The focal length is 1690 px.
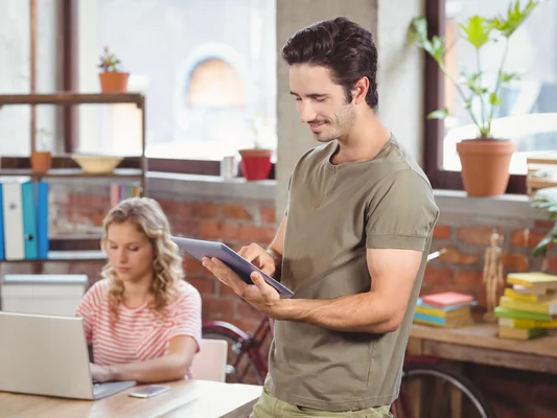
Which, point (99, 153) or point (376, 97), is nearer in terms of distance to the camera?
point (376, 97)

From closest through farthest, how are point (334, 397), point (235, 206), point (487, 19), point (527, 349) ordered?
point (334, 397)
point (527, 349)
point (487, 19)
point (235, 206)

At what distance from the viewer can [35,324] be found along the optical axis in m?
4.53

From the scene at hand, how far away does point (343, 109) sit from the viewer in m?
3.56

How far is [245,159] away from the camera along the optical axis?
746 centimetres

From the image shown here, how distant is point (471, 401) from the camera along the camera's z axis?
20.8 ft

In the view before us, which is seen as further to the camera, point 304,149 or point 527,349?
point 304,149

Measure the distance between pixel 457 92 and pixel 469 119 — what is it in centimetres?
14

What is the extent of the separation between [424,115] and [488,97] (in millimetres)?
462

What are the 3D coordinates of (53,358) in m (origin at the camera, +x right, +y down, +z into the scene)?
(-0.60, 0.40, 4.55)

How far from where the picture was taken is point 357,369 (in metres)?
3.61

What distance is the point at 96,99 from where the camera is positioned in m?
7.35

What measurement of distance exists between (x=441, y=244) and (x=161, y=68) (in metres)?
2.40

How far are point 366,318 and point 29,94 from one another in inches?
167

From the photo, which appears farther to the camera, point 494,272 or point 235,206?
point 235,206

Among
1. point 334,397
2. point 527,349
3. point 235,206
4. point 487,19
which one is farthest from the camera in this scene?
point 235,206

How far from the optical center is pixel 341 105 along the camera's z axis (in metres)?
3.55

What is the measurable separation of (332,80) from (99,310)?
2.20 metres

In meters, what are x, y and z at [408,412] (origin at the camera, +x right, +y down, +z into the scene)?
(0.48, 0.76, 6.29)

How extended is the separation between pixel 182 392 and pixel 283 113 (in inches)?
89.9

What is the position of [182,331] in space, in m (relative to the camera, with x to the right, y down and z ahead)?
(-0.30, 0.38, 5.28)

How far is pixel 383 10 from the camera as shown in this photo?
6313 millimetres

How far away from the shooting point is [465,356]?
561 centimetres
